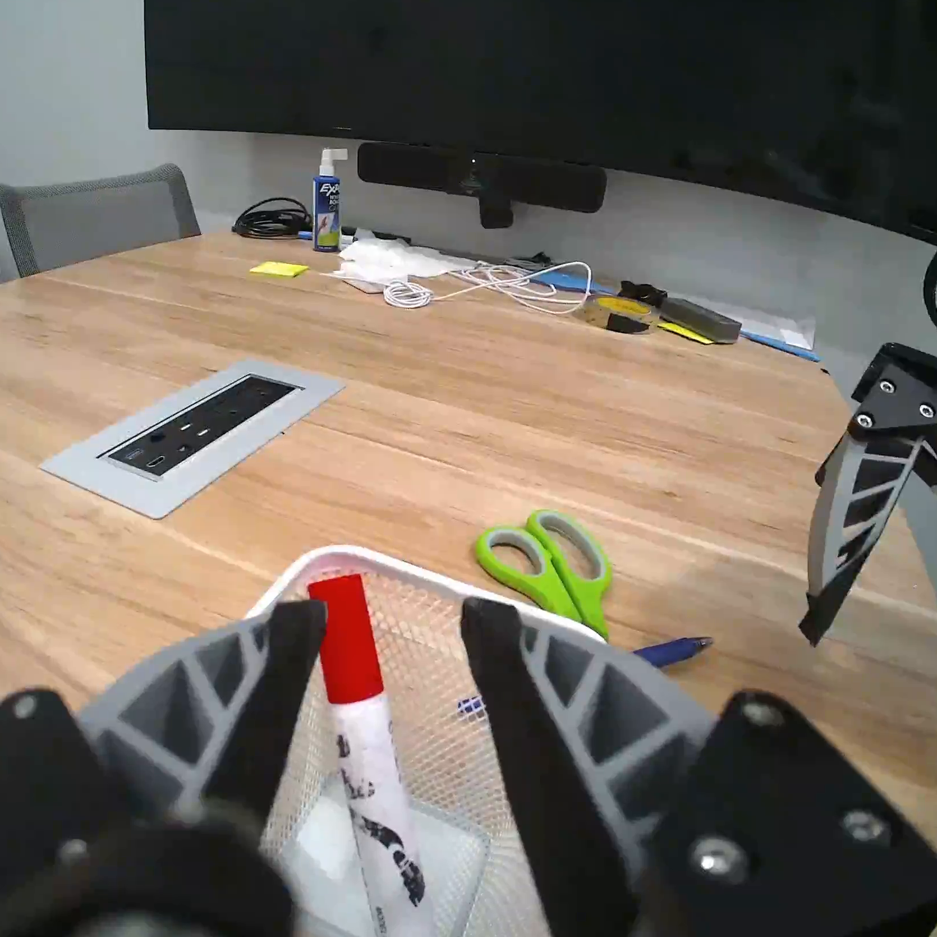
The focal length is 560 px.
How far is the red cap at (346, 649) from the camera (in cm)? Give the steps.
Physical size ≈ 3.6 cm
Endpoints: (332, 578), (357, 701)
Size in pixels = √((357 - 332)² + (701 - 578)²) = 126 px
Depth = focal length × physical size / size in pixels = 560 × 3.6 / 126 = 16.0 cm
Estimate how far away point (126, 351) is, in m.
0.576
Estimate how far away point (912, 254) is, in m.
0.815
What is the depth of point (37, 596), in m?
0.280
